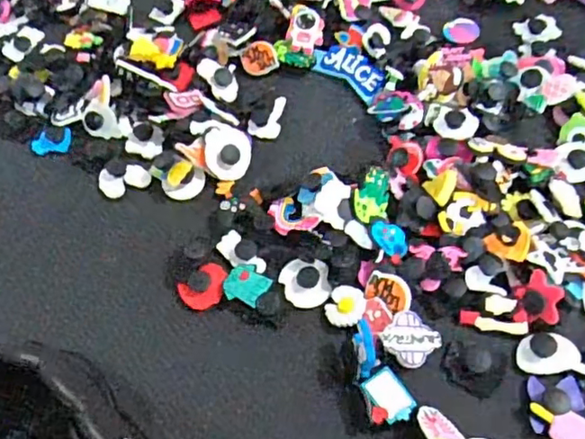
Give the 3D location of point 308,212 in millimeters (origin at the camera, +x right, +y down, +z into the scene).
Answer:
(9, -4, 317)

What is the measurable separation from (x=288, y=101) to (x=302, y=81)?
18 millimetres

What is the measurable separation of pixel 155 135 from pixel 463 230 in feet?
0.627

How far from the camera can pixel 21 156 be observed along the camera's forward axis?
36.7cm

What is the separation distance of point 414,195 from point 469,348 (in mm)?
83

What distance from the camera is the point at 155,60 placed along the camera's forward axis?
38.5 cm

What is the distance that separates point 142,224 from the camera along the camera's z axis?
333mm

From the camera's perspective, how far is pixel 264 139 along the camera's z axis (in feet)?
1.189

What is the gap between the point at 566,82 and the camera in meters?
0.347

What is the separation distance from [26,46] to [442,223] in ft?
1.036

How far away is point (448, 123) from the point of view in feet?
1.098

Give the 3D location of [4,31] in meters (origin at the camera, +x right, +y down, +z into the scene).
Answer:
(-0.209, -0.136, 0.424)

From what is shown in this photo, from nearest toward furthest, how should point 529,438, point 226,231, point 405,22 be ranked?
point 529,438, point 226,231, point 405,22

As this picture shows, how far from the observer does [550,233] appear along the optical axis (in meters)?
0.294

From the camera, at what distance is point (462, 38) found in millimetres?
379

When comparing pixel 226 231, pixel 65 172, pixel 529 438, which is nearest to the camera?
pixel 529 438

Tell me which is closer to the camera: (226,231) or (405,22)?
(226,231)

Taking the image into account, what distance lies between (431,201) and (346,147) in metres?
0.069

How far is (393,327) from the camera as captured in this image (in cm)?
27.7

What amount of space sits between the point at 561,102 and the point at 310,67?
0.155 metres

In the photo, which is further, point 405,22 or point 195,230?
point 405,22

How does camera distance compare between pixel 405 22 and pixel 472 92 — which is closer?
pixel 472 92

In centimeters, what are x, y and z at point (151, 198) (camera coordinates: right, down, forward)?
(-8.3, -1.2, 34.4)
